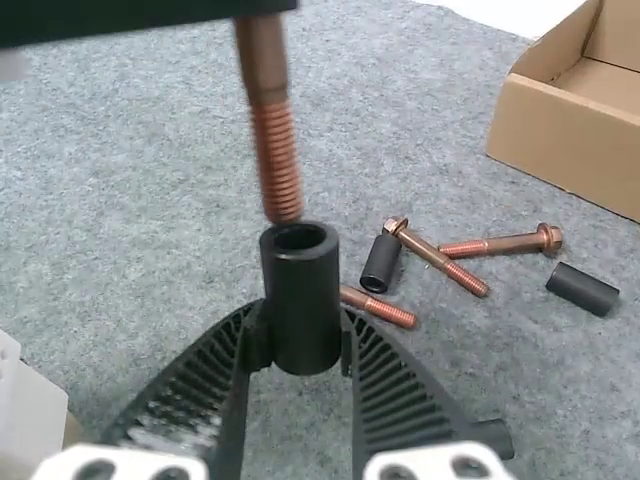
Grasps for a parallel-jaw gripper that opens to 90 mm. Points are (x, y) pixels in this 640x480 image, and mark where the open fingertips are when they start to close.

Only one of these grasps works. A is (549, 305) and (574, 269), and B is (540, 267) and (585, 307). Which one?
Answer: A

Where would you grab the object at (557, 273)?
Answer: [[587, 340], [605, 271]]

